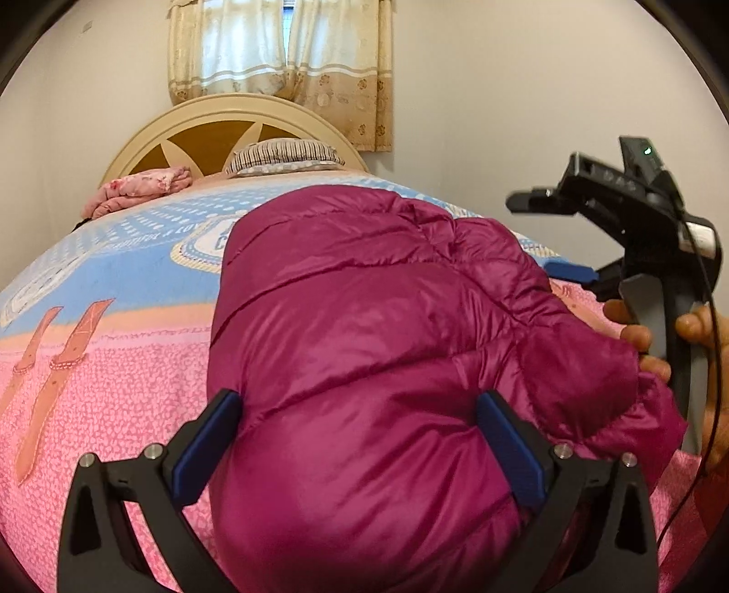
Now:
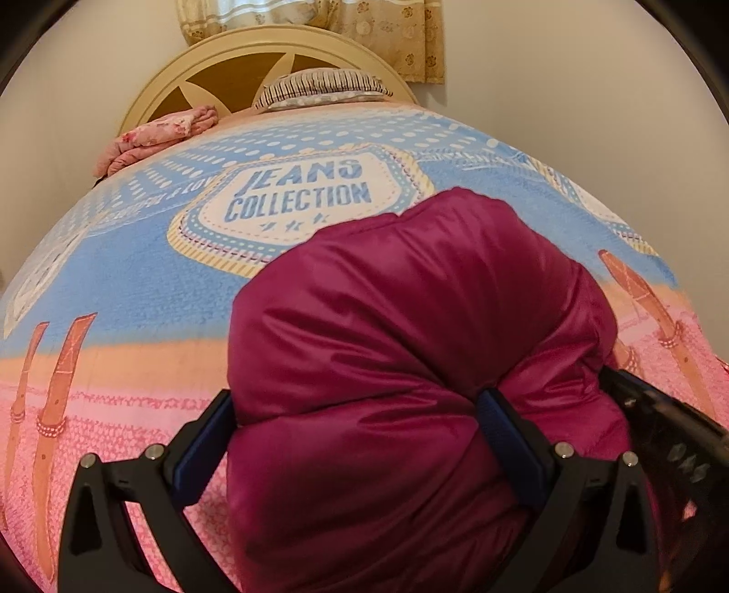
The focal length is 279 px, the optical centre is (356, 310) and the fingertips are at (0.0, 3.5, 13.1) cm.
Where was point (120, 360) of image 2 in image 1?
[141, 316]
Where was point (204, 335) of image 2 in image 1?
[208, 301]
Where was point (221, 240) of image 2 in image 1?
[214, 259]
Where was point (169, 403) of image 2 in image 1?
[182, 331]
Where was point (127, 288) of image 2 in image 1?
[142, 284]
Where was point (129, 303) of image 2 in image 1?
[146, 291]
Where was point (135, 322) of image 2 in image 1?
[153, 299]
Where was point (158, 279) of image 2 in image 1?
[169, 279]
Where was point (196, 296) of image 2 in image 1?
[199, 286]
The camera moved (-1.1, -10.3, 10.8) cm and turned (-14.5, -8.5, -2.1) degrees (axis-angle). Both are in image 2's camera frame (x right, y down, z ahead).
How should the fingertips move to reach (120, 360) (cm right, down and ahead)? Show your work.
Match in image 1: (141, 316)
Lens distortion: too large to triangulate
Depth ≈ 15.7 cm
Right of the camera ≈ -18.4 cm
Down from the camera ≈ 3.9 cm
Offset = (right, down, depth) - fingertips = (-18.4, 3.9, 15.7) - (0.0, 3.5, 13.1) = (-18.4, 0.4, 2.6) cm
Is that point where the fingertips would close? no
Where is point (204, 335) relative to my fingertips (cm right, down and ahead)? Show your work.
Match in image 1: (208, 301)
Lens distortion: large, but it has little effect on this depth
With the camera's turn undone = (208, 301) rotated by (14.5, 8.5, 2.1) degrees = (254, 226)
Parallax in y = 226 - 335 = -109 px
Pixels from centre = 226 - 310 = -84 px
Depth = (focal length * move down - pixels from centre * move ahead) / parallax = (279 * (-10.3) - (-84) * 10.8) / (-109) = (-2873.7 - (-907.2)) / (-109) = -1966.5 / (-109) = 18.0 cm
Right of the camera ≈ -10.9 cm
Down from the camera ≈ 1.8 cm
Offset = (right, down, depth) - fingertips = (-10.9, 1.8, 18.0) - (0.0, 3.5, 13.1) = (-10.9, -1.7, 4.9) cm
Is that point where the fingertips would close? no
